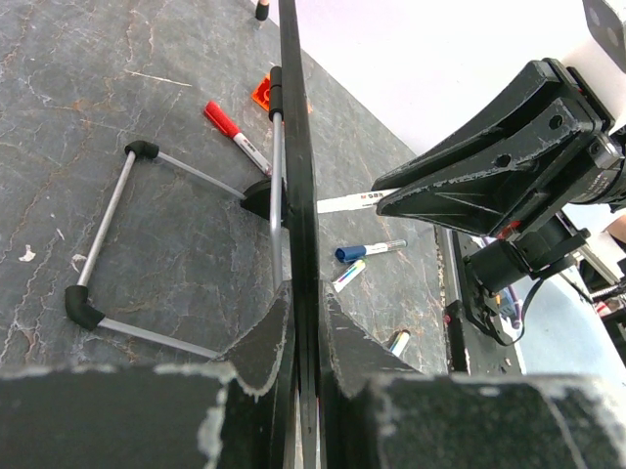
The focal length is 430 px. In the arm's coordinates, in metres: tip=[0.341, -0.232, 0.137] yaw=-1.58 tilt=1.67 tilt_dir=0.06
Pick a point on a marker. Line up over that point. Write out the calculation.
Marker: pixel (214, 112)
Spot straight below the gripper: (163, 416)
Gap right in the image ≈ -0.028 m (as if seen from straight overhead; perspective puts the point's pixel right of the landing spot)
Gap up in the image ≈ 0.280 m
Image right, in the arm's axes = (cos(yaw), sin(yaw)) = (cos(-1.58), sin(-1.58)) = (-0.009, -1.000)
Image up, in the arm's axes = (-sin(yaw), cos(yaw)) = (1.000, -0.009)
Move = gap right × image right + gap up × image up = -0.028 × (-0.009, -1.000) + 0.280 × (1.000, -0.009) = (0.280, 0.025) m
Target = tip + move = (0.341, -0.232) + (0.280, 0.025) = (0.621, -0.207) m
Length of the move = √(0.280² + 0.025²) = 0.281 m
Lined up before moving (within 0.02 m)? 0.281 ≥ 0.02, so no
